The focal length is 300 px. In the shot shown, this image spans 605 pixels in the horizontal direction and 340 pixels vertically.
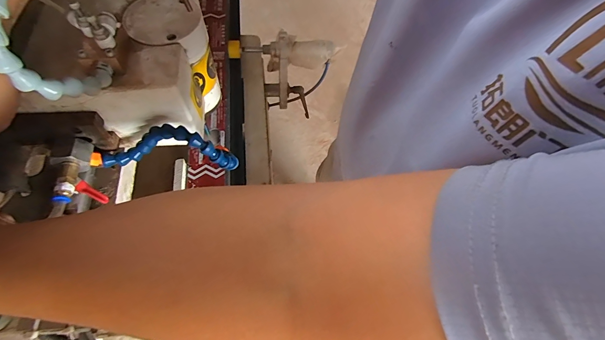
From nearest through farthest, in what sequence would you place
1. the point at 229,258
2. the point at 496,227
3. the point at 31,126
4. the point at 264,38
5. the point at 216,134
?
the point at 496,227 < the point at 229,258 < the point at 31,126 < the point at 216,134 < the point at 264,38

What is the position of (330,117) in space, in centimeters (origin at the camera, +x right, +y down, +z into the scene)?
(15.1, -28.7, 165.6)

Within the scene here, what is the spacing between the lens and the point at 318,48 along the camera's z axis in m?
0.742

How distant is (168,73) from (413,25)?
21.4 centimetres

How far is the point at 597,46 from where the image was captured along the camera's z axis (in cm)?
10.0

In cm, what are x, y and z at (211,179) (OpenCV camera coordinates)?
(-16.6, 1.7, 55.4)

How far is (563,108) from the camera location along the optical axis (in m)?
0.115

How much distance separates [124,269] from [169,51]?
8.84 inches

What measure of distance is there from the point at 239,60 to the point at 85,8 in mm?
436

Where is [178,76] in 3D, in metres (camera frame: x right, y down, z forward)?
(-0.117, -0.088, 0.285)

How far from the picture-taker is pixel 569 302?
7.6cm

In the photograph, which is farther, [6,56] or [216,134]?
[216,134]

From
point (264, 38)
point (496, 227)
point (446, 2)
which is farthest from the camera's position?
point (264, 38)

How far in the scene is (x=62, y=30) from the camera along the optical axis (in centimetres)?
28.9

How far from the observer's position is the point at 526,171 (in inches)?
3.90

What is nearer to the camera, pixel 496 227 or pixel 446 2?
pixel 496 227

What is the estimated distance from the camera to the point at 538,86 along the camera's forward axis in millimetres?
119

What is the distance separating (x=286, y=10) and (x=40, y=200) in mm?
2031

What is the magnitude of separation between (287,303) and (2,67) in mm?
217

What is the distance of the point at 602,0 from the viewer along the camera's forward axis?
10.5cm

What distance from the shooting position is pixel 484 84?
0.492ft

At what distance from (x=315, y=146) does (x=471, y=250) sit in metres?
1.464
